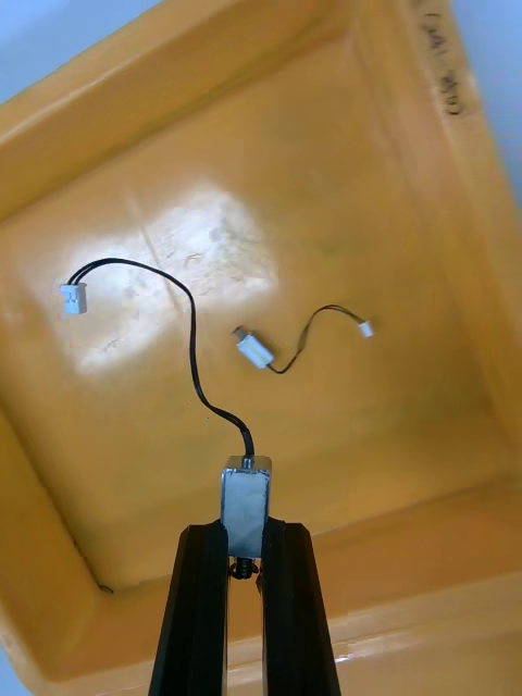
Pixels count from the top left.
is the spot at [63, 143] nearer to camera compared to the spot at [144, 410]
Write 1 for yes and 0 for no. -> 1
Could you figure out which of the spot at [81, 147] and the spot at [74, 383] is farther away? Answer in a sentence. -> The farther one is the spot at [74, 383].
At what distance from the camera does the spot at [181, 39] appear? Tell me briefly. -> 186 mm from the camera.
